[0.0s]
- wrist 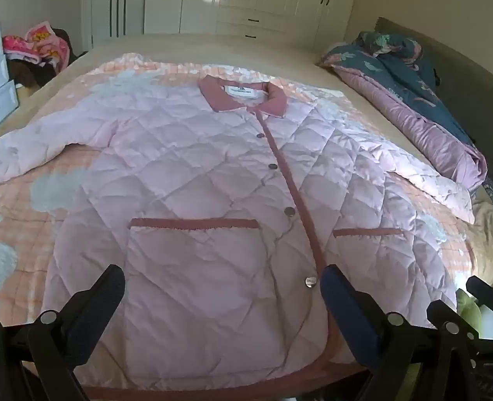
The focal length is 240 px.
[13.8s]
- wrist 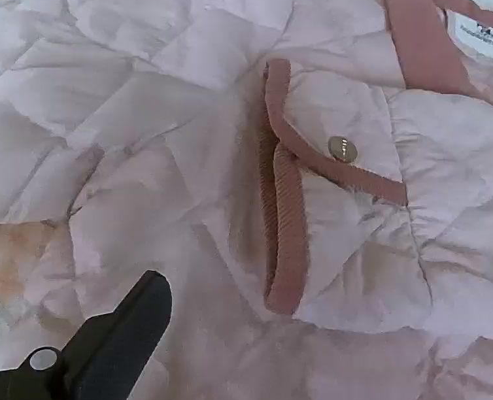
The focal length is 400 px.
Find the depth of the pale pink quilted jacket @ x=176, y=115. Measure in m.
0.213 meters
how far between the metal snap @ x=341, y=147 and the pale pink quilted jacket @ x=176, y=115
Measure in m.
0.089 meters
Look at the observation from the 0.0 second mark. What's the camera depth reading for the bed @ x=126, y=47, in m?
0.944 meters
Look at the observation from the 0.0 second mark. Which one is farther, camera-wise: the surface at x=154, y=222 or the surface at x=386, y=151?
the surface at x=386, y=151
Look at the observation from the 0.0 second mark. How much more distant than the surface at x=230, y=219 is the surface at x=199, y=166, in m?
0.066 meters
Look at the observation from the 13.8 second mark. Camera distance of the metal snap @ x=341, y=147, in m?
0.193 meters
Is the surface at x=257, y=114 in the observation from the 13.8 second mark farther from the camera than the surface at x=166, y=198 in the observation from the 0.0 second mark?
no
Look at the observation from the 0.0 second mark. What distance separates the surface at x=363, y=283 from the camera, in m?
0.251 meters
